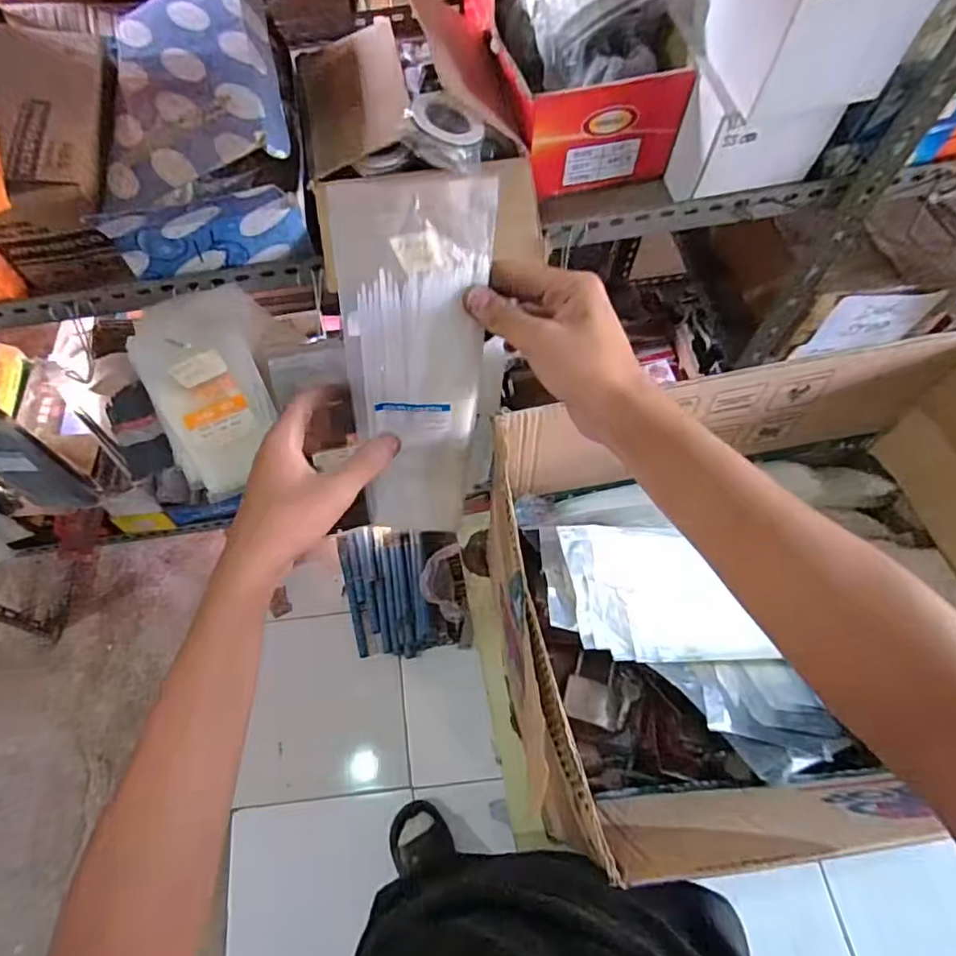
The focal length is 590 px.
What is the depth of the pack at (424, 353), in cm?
47.8
